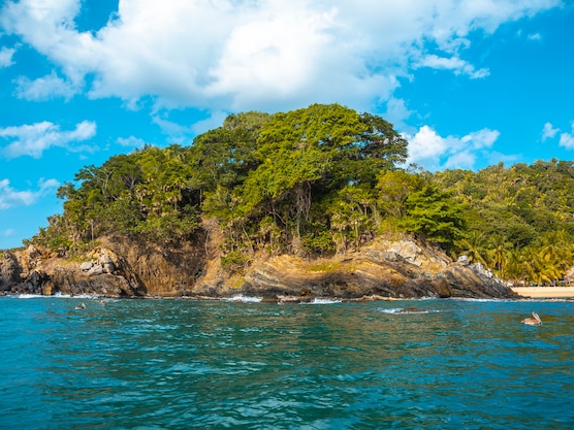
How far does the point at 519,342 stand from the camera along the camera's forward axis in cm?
1489

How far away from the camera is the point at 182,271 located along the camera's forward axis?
57798 mm

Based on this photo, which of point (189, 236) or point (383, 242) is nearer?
point (383, 242)

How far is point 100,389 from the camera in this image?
928 cm

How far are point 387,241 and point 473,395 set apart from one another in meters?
35.0

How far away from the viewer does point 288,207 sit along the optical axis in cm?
5110

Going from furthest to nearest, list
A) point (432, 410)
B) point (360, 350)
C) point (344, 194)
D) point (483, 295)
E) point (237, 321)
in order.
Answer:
point (344, 194), point (483, 295), point (237, 321), point (360, 350), point (432, 410)

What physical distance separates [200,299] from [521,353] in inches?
1445

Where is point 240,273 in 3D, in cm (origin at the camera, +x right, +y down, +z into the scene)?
(-577, 721, 4947)

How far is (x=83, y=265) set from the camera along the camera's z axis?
172 ft

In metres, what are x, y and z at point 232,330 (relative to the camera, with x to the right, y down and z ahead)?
(-2.53, 5.39, 18.82)

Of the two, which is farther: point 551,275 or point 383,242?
point 551,275

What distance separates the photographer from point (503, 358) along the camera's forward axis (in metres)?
12.3

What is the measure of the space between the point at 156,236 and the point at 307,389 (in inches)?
1965

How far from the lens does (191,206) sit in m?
58.7

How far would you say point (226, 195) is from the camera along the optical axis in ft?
174

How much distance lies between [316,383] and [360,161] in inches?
1632

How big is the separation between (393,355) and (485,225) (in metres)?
64.6

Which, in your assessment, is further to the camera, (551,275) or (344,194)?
(551,275)

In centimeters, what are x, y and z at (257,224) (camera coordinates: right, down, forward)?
(-385, 121, 5270)

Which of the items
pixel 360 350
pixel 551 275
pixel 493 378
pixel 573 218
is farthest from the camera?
pixel 573 218

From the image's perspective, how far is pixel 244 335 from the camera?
17.2 metres

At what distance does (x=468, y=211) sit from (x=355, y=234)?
1394 inches
